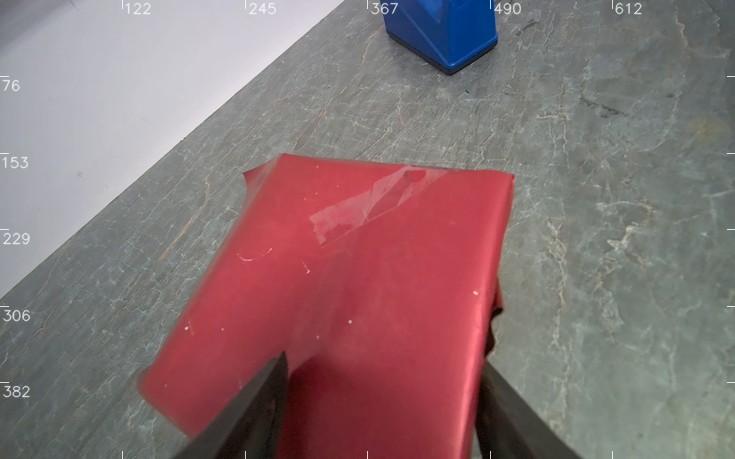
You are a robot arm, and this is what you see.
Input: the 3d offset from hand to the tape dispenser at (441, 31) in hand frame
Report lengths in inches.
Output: 2.9 in to the right, 5.3 in up and 9.7 in forward from the fingertips.
